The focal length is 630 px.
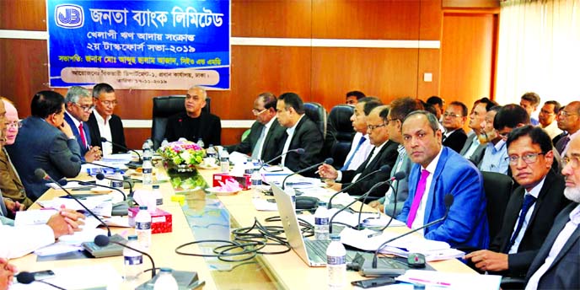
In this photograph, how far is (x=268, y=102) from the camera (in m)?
6.23

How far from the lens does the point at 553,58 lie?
280 inches

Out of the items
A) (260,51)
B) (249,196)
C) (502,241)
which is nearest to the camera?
(502,241)

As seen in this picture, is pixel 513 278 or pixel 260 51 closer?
pixel 513 278

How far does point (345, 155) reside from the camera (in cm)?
565

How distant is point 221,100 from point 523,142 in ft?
16.9

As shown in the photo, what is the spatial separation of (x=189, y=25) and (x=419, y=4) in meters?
2.86

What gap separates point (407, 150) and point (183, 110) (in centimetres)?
383

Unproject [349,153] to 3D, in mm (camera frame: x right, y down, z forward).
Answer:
(493, 66, 5199)

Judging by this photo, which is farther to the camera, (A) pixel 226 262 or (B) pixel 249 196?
(B) pixel 249 196

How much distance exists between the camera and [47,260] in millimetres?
2219

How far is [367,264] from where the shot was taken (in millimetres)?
2105

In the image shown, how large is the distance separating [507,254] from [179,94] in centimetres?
543

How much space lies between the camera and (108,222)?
2.71m

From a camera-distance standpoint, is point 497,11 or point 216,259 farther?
point 497,11

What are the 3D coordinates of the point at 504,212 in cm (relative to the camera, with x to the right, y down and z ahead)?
(95, 30, 278)

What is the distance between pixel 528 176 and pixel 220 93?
5251 millimetres

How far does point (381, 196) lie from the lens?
4.13m

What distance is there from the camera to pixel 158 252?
7.57 feet

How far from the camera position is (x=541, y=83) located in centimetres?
727

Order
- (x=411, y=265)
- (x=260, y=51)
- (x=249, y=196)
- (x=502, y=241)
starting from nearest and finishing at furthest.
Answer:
(x=411, y=265) < (x=502, y=241) < (x=249, y=196) < (x=260, y=51)

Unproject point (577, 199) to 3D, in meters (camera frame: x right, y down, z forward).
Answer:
(1.03, 0.19, 2.24)

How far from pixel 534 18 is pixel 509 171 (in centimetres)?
464
